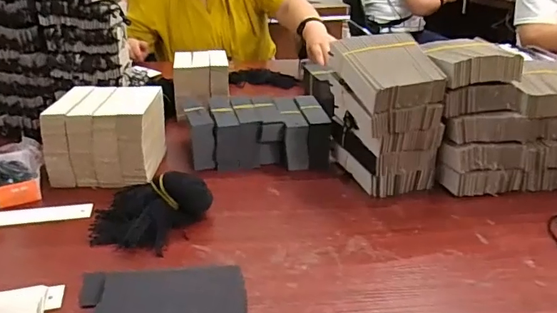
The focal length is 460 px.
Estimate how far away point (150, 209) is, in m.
0.496
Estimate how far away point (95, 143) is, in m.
0.614
